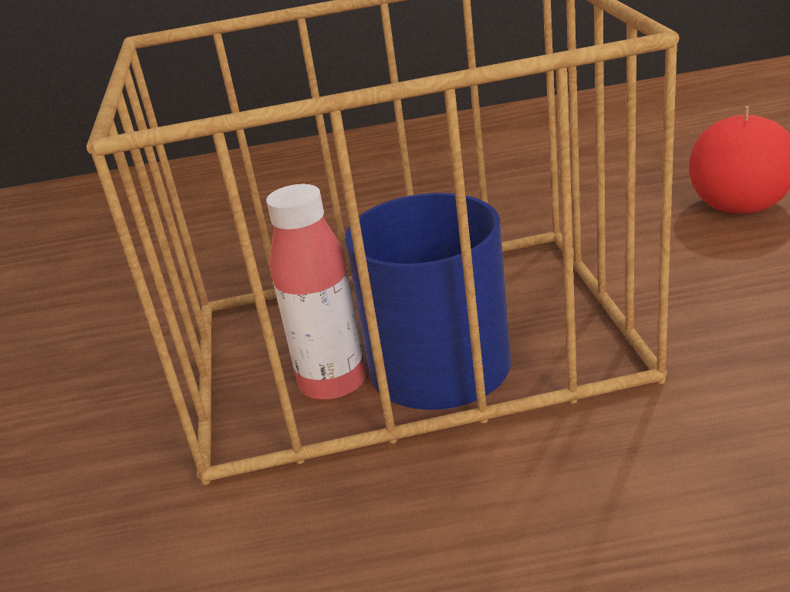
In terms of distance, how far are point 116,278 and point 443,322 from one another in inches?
13.29

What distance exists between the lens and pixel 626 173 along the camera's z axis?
19.16 inches

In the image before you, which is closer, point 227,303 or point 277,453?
point 277,453

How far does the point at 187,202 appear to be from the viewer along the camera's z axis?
2.681 ft

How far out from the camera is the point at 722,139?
2.061 feet

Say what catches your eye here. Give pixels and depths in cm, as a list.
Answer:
- bottle (314, 294): 49.6 cm

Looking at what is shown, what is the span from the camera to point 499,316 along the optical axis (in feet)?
1.656

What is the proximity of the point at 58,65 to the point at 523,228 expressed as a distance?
0.626m

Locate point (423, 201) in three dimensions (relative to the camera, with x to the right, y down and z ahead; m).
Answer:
(0.017, -0.058, 0.536)

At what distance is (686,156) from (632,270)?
0.287m

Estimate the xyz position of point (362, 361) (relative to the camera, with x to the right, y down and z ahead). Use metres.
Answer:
(-0.020, 0.040, 0.544)

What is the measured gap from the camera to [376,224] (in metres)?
0.532

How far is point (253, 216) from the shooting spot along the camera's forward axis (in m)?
0.772

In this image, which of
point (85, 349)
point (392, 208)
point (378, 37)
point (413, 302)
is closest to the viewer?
point (413, 302)

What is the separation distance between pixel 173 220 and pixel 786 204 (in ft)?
1.474

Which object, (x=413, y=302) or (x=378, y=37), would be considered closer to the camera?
(x=413, y=302)

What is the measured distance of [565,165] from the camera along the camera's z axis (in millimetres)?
425

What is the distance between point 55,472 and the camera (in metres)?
0.510
